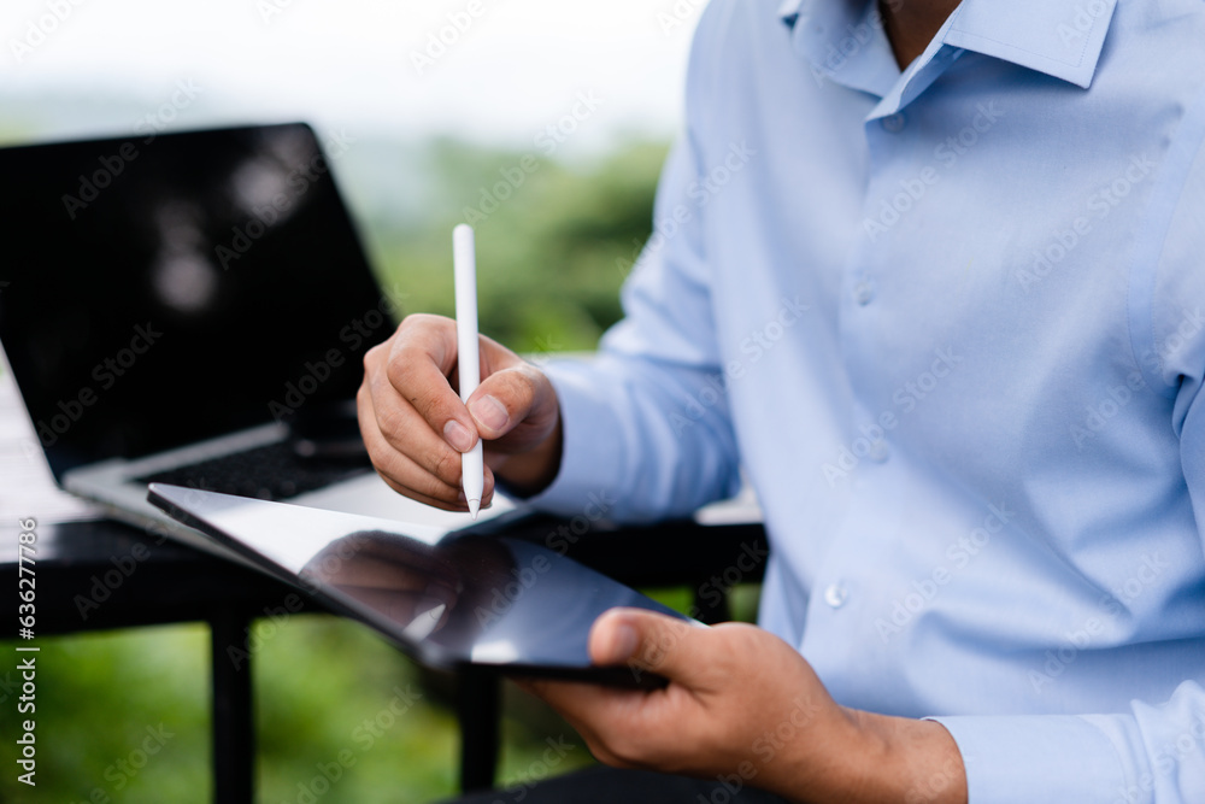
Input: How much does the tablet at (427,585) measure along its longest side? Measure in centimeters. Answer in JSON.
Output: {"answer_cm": 25.7}
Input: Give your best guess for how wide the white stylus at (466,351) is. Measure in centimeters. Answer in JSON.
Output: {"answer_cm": 1.0}
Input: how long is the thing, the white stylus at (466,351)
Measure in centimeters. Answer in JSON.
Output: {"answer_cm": 15.3}
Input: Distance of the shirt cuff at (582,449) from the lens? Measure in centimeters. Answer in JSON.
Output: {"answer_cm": 83.1}
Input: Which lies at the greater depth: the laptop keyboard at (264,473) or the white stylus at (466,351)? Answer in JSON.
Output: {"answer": "laptop keyboard"}
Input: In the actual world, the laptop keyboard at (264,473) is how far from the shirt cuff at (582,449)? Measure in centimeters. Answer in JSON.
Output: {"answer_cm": 21.5}
